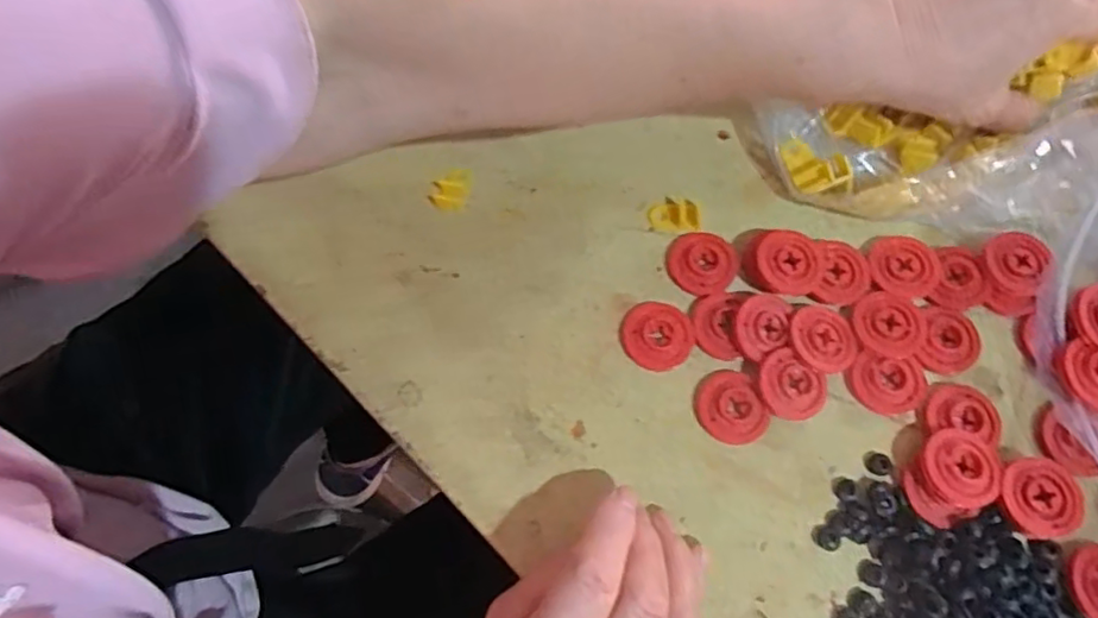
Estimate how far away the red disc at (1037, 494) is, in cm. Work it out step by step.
Edge pixels: (999, 498), (1084, 499)
Physical size ≈ 3.6 cm
Apparent size = √((1084 - 999)² + (499 - 498)²) = 85 px
Focal length ≈ 710 px
Depth = focal length × physical size / apparent size = 710 × 3.6 / 85 = 30.1 cm
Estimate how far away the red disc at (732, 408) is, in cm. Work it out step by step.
Edge pixels: (693, 409), (768, 410)
Physical size ≈ 3.4 cm
Apparent size = √((768 - 693)² + (410 - 409)²) = 75 px
Depth = focal length × physical size / apparent size = 710 × 3.4 / 75 = 32.2 cm
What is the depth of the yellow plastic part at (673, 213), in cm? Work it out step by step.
Edge pixels: (646, 215), (700, 215)
Physical size ≈ 2.8 cm
Apparent size = 700 - 646 = 54 px
Depth = focal length × physical size / apparent size = 710 × 2.8 / 54 = 36.8 cm
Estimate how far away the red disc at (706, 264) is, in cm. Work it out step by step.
Edge pixels: (664, 264), (739, 264)
Physical size ≈ 3.7 cm
Apparent size = 739 - 664 = 75 px
Depth = focal length × physical size / apparent size = 710 × 3.7 / 75 = 35.0 cm
